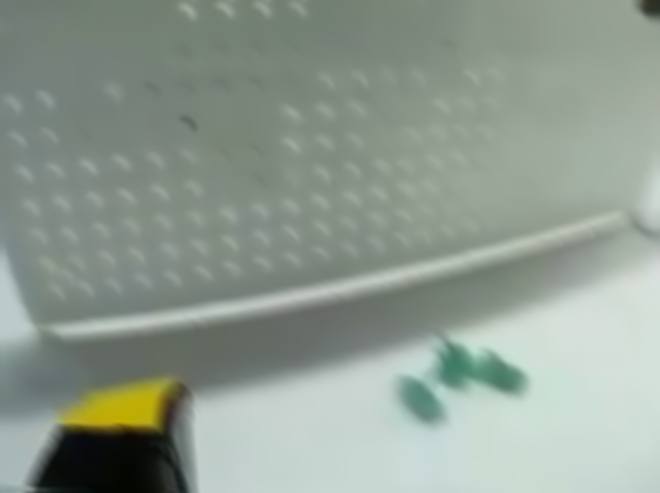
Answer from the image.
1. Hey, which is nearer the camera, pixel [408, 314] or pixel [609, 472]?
The closer one is pixel [609, 472].
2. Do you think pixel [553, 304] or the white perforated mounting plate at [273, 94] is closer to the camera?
The white perforated mounting plate at [273, 94] is closer to the camera.
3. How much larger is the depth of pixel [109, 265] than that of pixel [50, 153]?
Pixel [109, 265] sits 0.065m further back.
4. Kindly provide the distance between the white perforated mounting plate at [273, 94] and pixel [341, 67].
The distance is about 0.055m.
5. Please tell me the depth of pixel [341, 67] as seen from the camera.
Estimated at 0.368m.
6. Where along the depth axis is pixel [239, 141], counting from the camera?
0.375m.
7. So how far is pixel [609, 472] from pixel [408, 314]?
Best guess: 0.223m.
